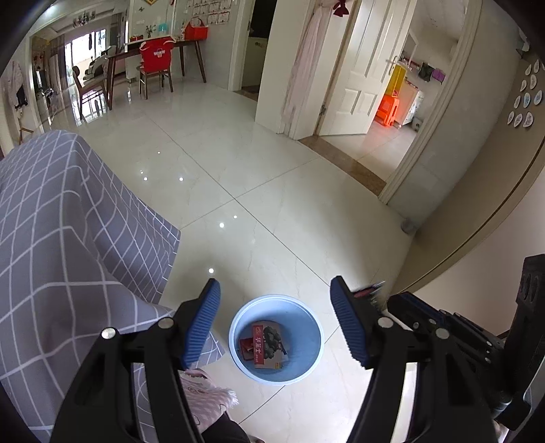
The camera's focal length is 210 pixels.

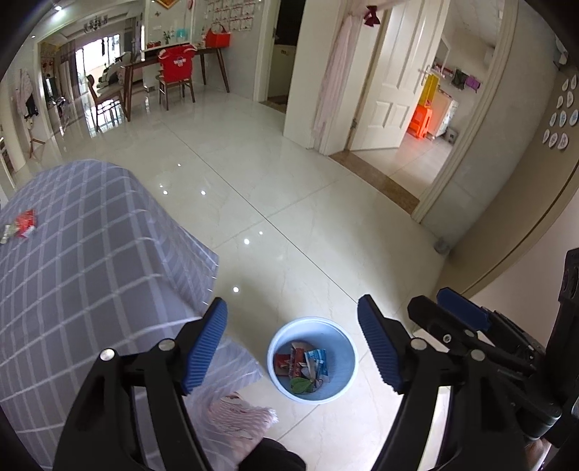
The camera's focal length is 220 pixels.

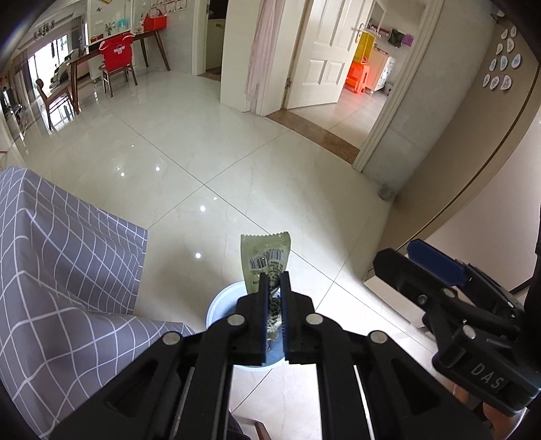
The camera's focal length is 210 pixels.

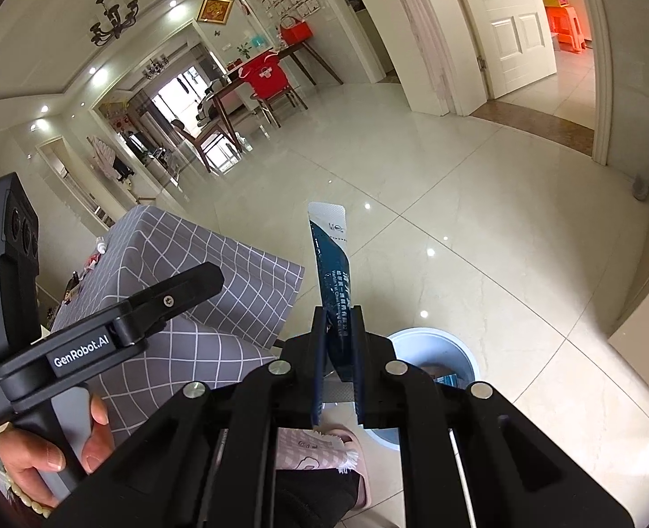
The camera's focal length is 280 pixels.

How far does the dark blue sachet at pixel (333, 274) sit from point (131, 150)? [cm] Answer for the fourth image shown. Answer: 526.1
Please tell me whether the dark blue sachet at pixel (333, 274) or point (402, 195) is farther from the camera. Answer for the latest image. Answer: point (402, 195)
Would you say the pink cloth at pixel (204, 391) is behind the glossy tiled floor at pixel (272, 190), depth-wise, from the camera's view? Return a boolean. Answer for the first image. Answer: False
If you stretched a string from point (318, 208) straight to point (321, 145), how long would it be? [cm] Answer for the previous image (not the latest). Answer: 59.4
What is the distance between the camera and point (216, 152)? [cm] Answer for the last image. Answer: 325.3
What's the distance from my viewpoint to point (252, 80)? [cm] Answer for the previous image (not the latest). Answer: 122.3
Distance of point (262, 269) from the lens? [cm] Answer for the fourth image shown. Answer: 58.7
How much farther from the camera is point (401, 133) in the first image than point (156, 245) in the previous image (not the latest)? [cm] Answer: 173.2
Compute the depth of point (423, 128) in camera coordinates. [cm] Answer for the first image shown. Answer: 84.3
